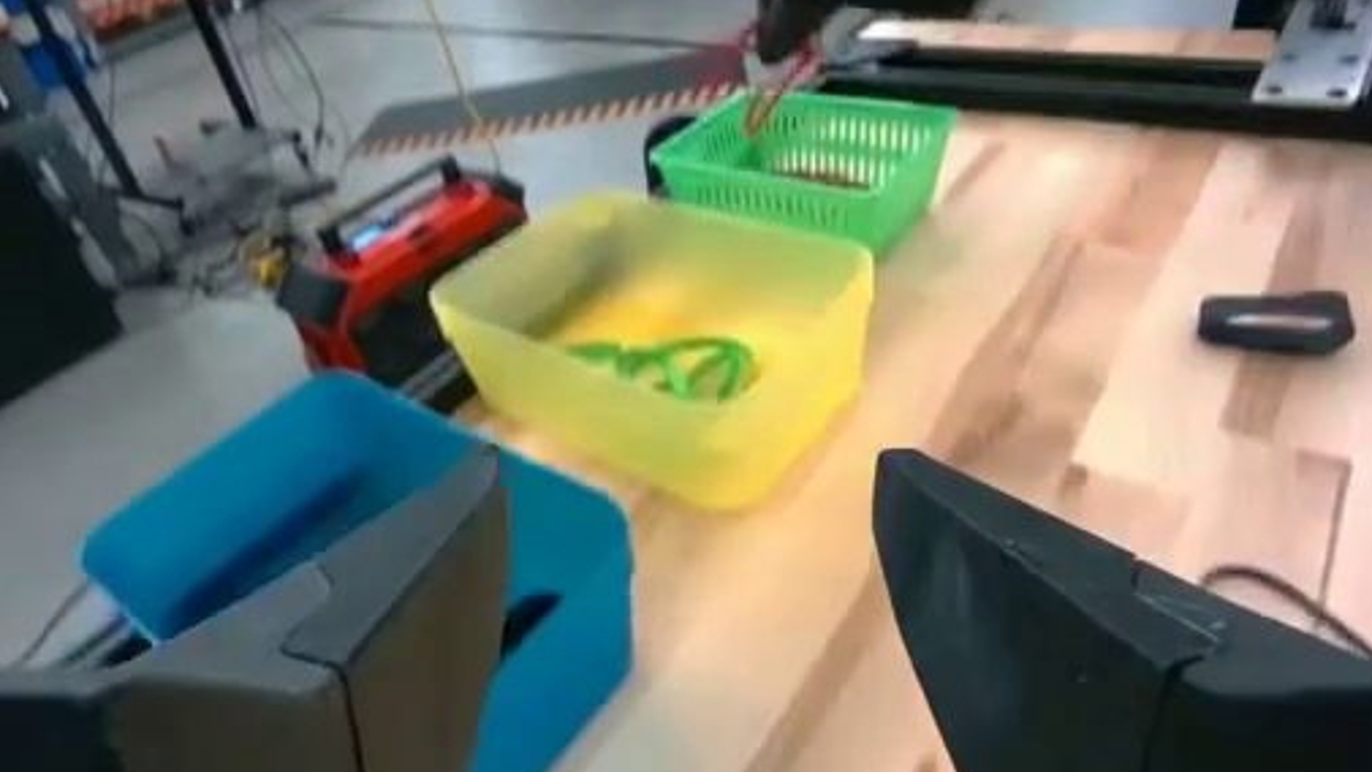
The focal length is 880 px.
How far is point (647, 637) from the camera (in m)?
0.326
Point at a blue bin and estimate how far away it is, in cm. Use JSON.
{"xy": [311, 471], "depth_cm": 39.4}
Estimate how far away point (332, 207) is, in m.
2.925
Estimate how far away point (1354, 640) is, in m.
0.273
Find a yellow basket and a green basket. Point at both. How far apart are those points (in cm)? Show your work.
Yellow basket: pixel (628, 270), depth ≈ 50.5 cm
Green basket: pixel (829, 134), depth ≈ 57.0 cm
Offset across the image ≈ 16.0 cm
Depth offset = 57.0 − 50.5 = 6.5 cm
Distance = √(offset across the image² + depth offset²) = √(16.0² + 6.5²) = 17.3 cm
